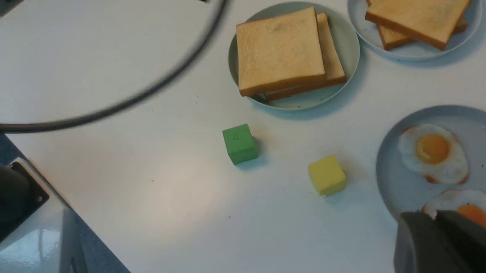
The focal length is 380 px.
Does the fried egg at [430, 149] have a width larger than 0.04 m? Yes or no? Yes.
